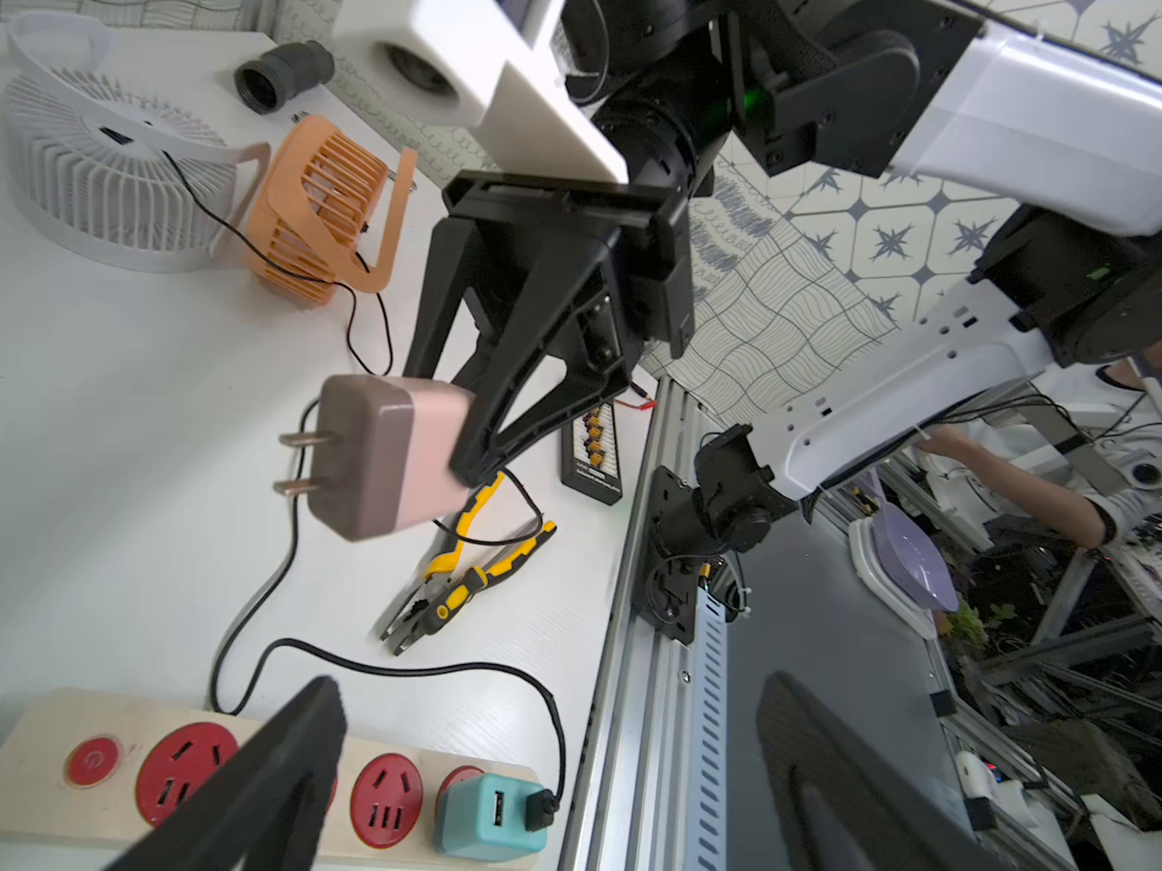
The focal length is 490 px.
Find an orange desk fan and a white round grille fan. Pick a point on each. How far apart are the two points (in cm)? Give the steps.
Orange desk fan: at (326, 179), depth ~ 36.5 cm
White round grille fan: at (99, 189), depth ~ 32.4 cm
Difference in the image plane ~ 13.5 cm
Depth difference = 36.5 - 32.4 = 4.1 cm
Straight-line distance = sqrt(difference in the image plane**2 + depth difference**2) = sqrt(13.5**2 + 4.1**2) = 14.1 cm
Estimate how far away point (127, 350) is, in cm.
32.7
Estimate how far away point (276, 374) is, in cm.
38.1
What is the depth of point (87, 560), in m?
0.256
